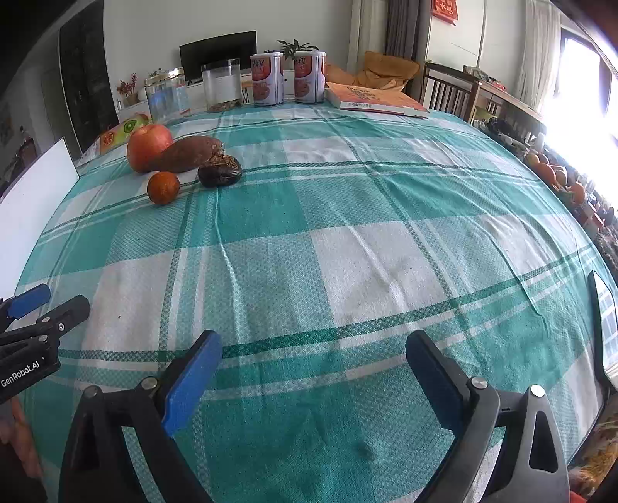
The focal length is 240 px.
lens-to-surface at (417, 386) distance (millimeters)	101
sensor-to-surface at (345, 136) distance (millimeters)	286
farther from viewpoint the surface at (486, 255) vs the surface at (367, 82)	surface at (367, 82)
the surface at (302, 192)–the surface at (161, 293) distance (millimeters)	137
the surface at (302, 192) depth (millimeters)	198
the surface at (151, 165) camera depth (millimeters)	216
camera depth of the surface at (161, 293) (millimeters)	131
